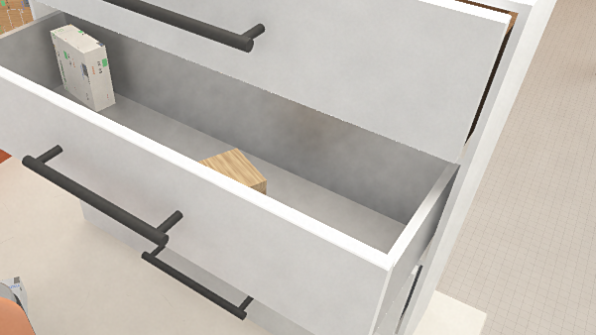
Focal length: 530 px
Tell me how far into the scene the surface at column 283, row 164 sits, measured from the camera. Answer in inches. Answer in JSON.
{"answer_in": 22.4}
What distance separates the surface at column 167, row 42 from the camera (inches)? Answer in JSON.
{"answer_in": 19.7}
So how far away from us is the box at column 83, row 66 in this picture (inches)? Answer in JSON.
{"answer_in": 23.3}
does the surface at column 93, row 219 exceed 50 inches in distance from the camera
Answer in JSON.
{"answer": false}
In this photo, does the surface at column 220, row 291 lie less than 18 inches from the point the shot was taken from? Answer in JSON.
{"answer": false}
